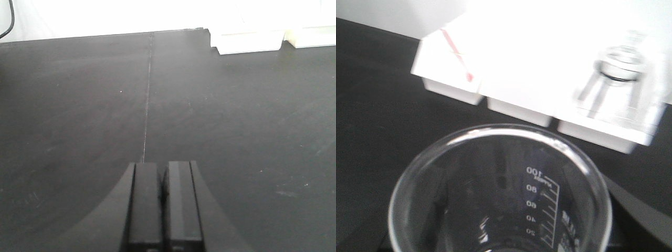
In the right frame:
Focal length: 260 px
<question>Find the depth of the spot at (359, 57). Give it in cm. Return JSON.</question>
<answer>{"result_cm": 67.9}</answer>
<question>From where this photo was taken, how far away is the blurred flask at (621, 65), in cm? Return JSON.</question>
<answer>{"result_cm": 44.6}</answer>
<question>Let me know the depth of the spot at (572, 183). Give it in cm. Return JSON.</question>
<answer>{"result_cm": 9.5}</answer>
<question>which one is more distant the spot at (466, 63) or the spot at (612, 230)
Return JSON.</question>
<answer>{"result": "spot at (466, 63)"}</answer>
